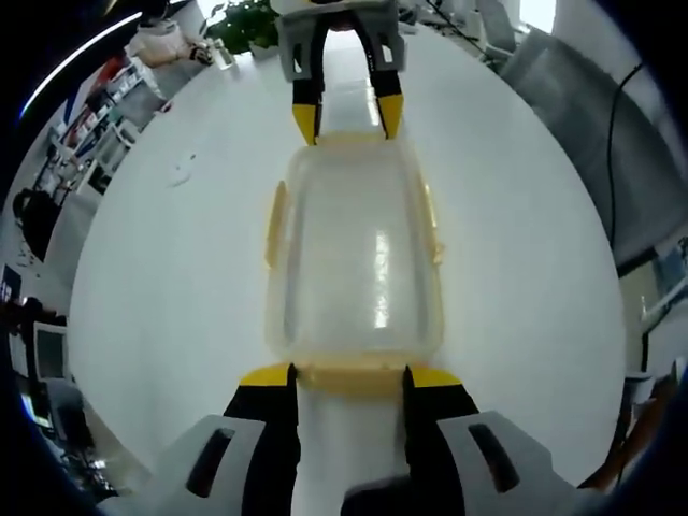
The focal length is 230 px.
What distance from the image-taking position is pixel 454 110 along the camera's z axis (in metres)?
0.240

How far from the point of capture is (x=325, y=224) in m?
0.169

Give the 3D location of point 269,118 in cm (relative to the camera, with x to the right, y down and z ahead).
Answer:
(-12.2, -21.2, 28.4)

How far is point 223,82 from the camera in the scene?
46.1cm

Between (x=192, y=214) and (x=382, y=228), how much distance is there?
23.2cm

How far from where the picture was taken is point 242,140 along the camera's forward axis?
0.273 metres

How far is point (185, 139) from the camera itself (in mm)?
334

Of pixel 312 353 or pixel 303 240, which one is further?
pixel 303 240

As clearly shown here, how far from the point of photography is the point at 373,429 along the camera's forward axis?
12.8cm

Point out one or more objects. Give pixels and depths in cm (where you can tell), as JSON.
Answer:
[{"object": "white table", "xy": [161, 269], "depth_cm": 21.0}, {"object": "clear container", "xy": [355, 258]}]

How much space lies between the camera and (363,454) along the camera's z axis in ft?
0.395

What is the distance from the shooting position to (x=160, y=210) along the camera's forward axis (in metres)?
0.254

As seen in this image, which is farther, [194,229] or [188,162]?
[188,162]

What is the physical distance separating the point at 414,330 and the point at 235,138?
34.4cm

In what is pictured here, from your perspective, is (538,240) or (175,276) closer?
(538,240)

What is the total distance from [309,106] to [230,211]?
0.445ft

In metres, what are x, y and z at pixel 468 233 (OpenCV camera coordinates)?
(0.099, -0.021, 0.173)

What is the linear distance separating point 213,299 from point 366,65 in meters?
0.474
